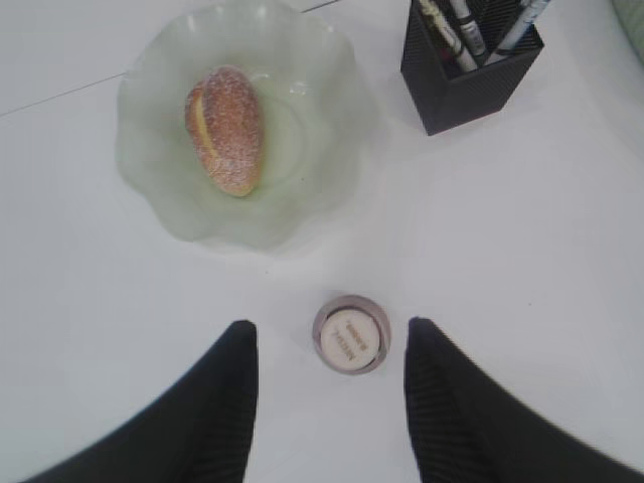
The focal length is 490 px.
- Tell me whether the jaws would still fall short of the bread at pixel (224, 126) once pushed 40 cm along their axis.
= no
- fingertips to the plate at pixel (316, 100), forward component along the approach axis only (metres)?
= 0.371
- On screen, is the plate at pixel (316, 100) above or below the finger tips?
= above
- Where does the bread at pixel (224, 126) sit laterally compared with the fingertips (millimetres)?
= 82 to the left
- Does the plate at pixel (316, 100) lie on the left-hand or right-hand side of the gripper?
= left
